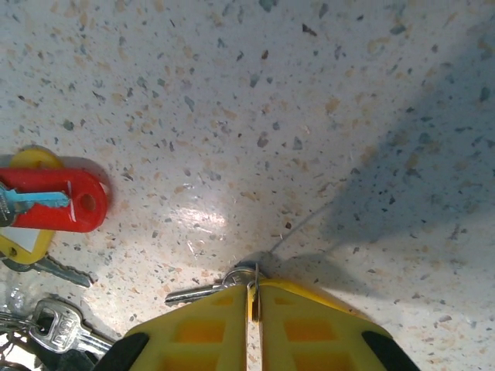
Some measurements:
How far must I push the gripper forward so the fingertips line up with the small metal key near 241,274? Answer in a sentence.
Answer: The approach depth from the fingertips to the small metal key near 241,274 is about 1.2 centimetres.
